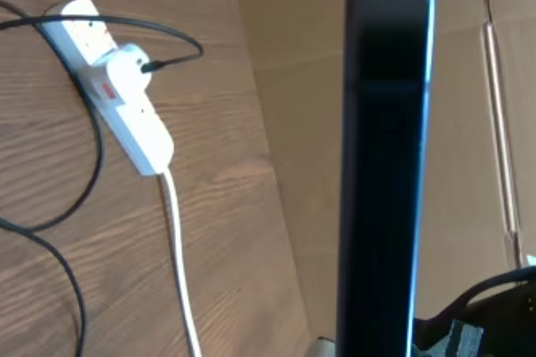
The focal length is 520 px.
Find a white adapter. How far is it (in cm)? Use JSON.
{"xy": [107, 63], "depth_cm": 52.6}
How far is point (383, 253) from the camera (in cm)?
6.1
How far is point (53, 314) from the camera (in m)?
0.479
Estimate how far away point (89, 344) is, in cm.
51.5
